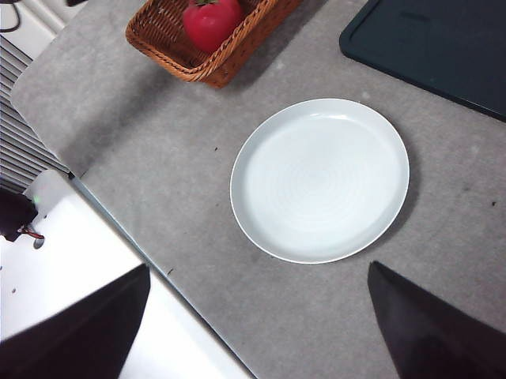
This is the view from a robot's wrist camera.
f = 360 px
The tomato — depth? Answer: roughly 458 millimetres
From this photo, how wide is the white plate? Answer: roughly 184 millimetres
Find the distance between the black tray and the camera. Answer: roughly 386 millimetres
